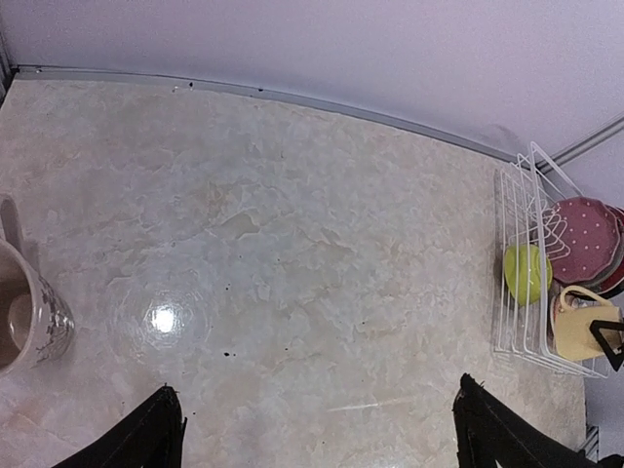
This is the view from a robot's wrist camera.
> How far does point (x=294, y=77) lie from the point of view of this shot? Reply in plain English.
Point (x=294, y=77) sits about 47.3 cm away.
> What distance separates point (x=513, y=164) from point (x=334, y=317)? Reply in plain English.
Just about 60.8 cm.
> Report the depth difference of point (x=334, y=317) with respect to point (x=167, y=250). Reply in plain English.
Roughly 5.5 cm farther from the camera.
